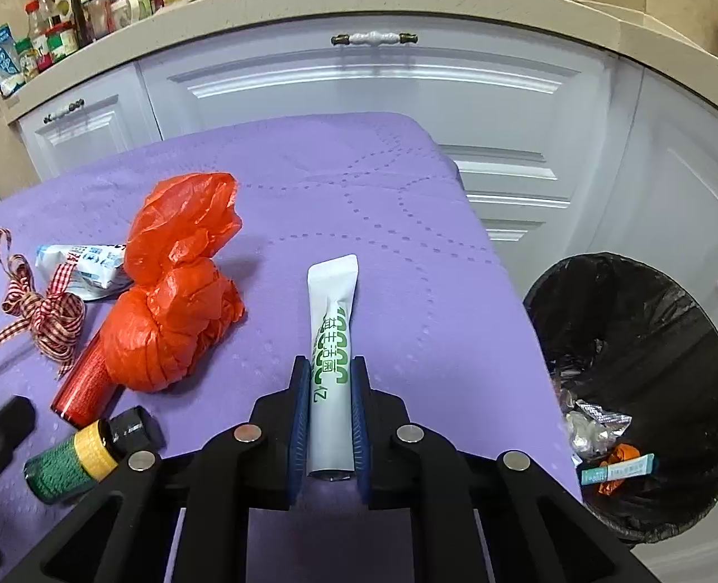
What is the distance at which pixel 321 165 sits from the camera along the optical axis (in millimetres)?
254

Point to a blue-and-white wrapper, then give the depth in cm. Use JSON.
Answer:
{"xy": [84, 266], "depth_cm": 15.5}

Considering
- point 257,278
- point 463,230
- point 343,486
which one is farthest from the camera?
point 463,230

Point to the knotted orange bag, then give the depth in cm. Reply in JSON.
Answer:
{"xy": [174, 314], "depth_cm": 11.1}

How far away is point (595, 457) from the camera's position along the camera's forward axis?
0.922 feet

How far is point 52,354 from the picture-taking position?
129mm

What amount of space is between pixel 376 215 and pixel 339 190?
38 millimetres

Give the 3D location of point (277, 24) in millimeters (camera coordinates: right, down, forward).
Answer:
(-106, -377, 368)

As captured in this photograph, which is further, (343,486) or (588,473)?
(588,473)

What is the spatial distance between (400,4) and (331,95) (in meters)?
0.181

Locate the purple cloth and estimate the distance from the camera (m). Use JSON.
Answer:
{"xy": [386, 213], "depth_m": 0.208}

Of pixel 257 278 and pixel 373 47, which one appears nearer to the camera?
pixel 257 278

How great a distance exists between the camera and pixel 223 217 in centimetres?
13.3

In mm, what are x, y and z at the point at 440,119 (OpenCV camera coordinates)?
(133, -269, 486)

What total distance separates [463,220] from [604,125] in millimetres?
515

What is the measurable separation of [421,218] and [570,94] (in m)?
0.471

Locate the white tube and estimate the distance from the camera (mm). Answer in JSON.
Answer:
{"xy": [331, 364], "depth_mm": 118}

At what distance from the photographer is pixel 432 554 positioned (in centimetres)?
4.7

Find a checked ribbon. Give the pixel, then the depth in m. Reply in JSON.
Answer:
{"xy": [45, 308], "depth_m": 0.121}

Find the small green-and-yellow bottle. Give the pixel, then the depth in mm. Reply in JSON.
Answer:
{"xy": [76, 459], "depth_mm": 88}

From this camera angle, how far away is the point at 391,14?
35.9 cm

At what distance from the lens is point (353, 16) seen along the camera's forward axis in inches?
14.25

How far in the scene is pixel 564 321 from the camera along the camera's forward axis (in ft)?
1.061
